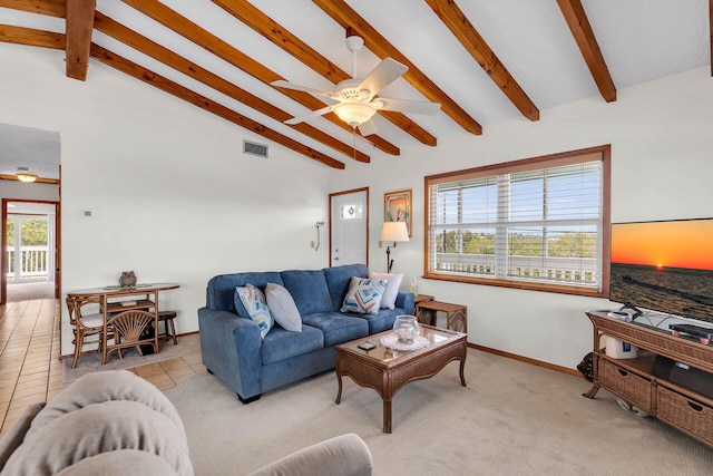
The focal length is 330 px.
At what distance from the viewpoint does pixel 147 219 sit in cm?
414

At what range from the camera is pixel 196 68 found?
3.51m

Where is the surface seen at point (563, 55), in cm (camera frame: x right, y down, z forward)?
(165, -146, 263)

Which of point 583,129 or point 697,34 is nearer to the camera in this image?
point 697,34

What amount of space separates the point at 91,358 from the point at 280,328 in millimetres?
2281

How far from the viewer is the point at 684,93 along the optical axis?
8.50 ft

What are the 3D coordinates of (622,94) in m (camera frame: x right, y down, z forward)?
(2.33, -1.26, 2.89)

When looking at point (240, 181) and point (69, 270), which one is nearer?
point (69, 270)

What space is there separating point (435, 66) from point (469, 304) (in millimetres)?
2622

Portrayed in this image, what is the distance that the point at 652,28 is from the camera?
88.5 inches

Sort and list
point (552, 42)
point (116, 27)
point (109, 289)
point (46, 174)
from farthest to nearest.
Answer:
point (46, 174)
point (109, 289)
point (116, 27)
point (552, 42)

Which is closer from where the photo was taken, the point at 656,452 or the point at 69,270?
the point at 656,452

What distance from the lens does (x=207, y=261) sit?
15.1 ft

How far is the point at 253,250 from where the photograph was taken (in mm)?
5094

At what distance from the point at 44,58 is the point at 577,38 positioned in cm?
497

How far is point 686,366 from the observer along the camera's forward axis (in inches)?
80.3

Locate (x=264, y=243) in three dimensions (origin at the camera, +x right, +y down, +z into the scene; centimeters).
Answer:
(-146, 9, 523)

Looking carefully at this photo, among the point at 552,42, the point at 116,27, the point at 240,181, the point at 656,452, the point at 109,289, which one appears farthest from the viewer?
the point at 240,181

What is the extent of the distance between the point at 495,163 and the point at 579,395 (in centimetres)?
240

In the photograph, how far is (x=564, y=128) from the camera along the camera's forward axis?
3232 mm

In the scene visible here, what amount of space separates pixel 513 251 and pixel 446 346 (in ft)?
5.45

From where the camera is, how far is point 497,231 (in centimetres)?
382

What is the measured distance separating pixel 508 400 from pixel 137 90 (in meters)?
5.13
